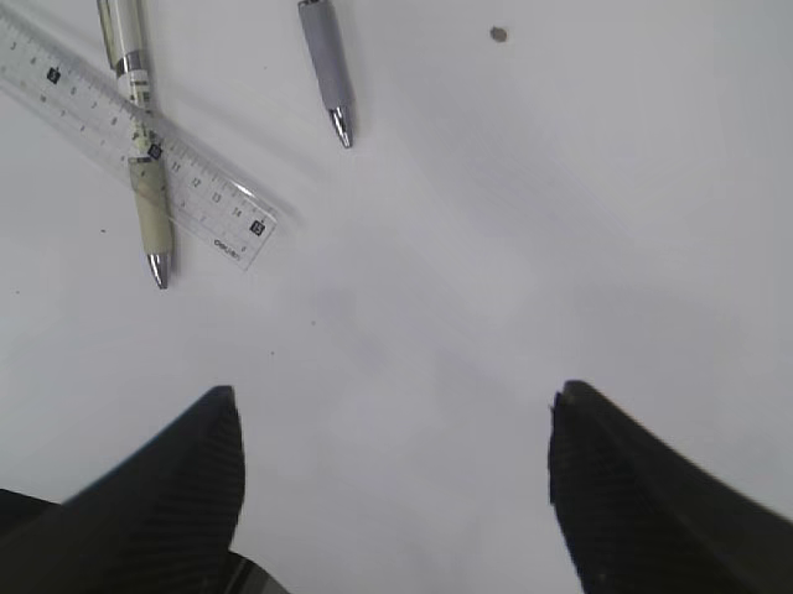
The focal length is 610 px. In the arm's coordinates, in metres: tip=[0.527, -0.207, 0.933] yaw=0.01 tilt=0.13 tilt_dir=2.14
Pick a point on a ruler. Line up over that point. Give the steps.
Ruler: at (136, 156)
Where the gripper would land: (410, 230)
Error right in the picture ≈ -0.109 m
Error up in the picture ≈ 0.030 m
Picture right, in the arm's axes = (cos(yaw), sin(yaw)) = (cos(0.01), sin(0.01)) = (1.000, 0.010)
Picture up, in the arm's axes = (-sin(yaw), cos(yaw)) = (-0.010, 1.000)
Move = error right × picture right + error up × picture up = -0.109 × (1.000, 0.010) + 0.030 × (-0.010, 1.000) = (-0.109, 0.029) m
New position = tip + move = (0.527, -0.207) + (-0.109, 0.029) = (0.418, -0.178) m
Distance to move = √((-0.109)² + 0.029²) = 0.113 m
Lined up before the move (within 0.02 m)? 0.113 ≥ 0.02, so no
